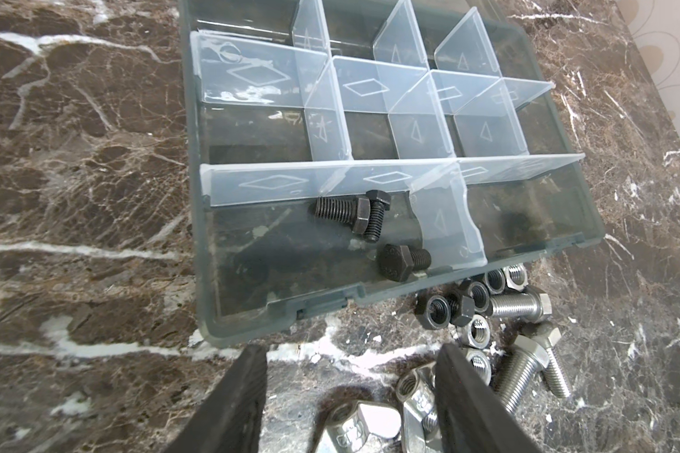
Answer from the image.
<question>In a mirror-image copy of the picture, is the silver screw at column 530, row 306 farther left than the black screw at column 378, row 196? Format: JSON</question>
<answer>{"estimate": "yes"}</answer>
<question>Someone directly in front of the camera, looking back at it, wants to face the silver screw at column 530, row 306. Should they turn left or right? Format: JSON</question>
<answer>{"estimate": "left"}</answer>
